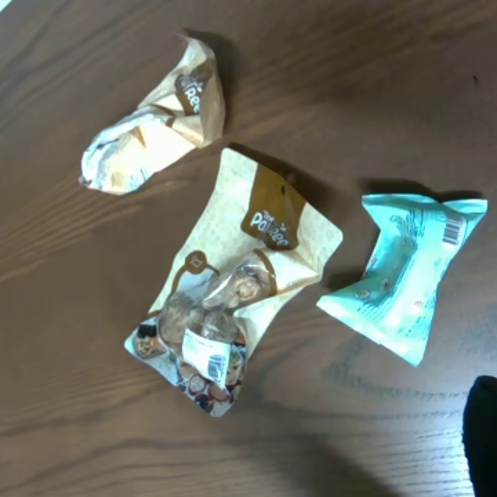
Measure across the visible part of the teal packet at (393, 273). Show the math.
Real span ≈ 11.4 cm
Endpoints: (366, 337), (427, 196)
Span in pixels = √((427 - 366)² + (337 - 196)²) = 154 px
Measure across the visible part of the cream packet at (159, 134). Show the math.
Real span ≈ 16.2 cm
Endpoints: (108, 192), (217, 70)
Span in pixels = √((217 - 108)² + (192 - 70)²) = 164 px
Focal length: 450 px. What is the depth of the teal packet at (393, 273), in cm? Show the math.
Depth = focal length · real span / span in pixels = 450 · 11.4 / 154 = 33.3 cm
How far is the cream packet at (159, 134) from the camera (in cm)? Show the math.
Depth = focal length · real span / span in pixels = 450 · 16.2 / 164 = 44.5 cm
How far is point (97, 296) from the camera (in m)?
0.512
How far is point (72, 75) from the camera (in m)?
0.537
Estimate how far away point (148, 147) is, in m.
0.448
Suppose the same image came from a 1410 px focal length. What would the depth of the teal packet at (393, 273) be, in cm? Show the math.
Depth = focal length · real span / span in pixels = 1410 · 11.4 / 154 = 104.4 cm
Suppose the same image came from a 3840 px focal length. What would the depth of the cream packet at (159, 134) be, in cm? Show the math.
Depth = focal length · real span / span in pixels = 3840 · 16.2 / 164 = 379.3 cm
